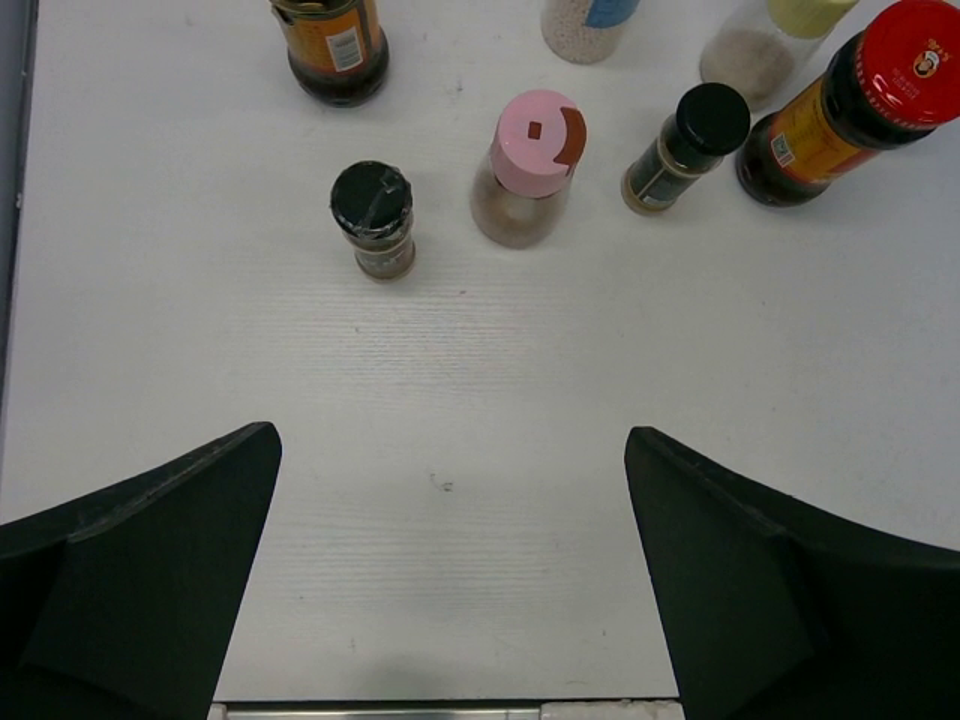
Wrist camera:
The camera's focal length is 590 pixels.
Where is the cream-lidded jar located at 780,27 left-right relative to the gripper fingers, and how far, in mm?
right 185 millimeters

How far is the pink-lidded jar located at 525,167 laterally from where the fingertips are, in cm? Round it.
right 3 centimeters

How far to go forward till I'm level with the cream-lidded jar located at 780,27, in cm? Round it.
approx. 29 centimeters

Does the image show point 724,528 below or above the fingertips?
below

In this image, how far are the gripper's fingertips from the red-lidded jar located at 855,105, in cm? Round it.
approx. 29 centimeters

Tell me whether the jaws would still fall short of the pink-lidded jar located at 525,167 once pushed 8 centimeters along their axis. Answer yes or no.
yes

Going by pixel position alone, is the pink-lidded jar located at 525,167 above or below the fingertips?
above

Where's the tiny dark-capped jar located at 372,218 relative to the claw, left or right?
left

